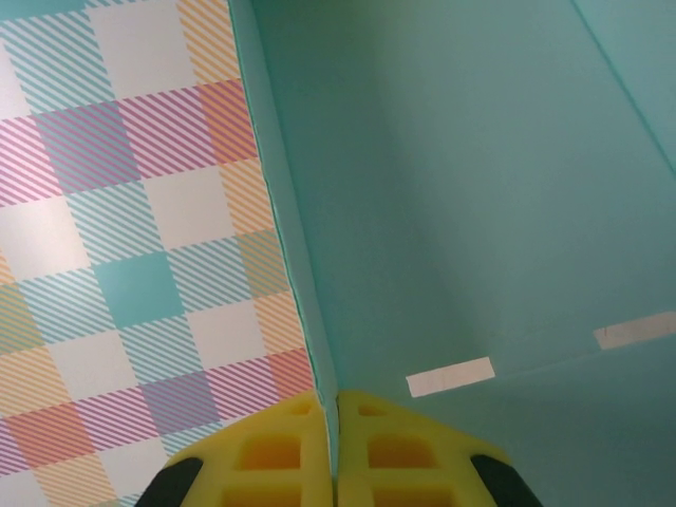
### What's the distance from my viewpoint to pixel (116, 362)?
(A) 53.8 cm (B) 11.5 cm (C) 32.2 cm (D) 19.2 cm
A

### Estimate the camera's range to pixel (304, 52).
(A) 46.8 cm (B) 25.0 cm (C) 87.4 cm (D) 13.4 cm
D

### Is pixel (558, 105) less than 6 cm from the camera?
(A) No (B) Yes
A

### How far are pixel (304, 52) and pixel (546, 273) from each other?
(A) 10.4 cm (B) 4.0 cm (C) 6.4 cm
A

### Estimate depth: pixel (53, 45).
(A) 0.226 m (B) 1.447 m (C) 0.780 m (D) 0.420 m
D

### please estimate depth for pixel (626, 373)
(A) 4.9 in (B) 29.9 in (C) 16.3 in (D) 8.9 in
A

